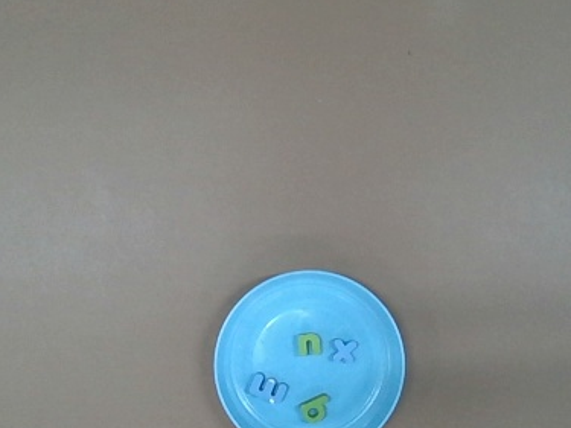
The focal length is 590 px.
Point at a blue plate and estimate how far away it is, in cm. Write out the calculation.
Pixel: (308, 349)
Edges: (215, 365), (404, 365)
Size in pixels = 404 - 215 = 189 px
True size ~ 19.8 cm
Depth = focal length * true size / size in pixels = 590 * 19.8 / 189 = 61.8 cm
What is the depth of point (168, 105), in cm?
63.5
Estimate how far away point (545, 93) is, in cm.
64.3
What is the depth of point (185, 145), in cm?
63.6
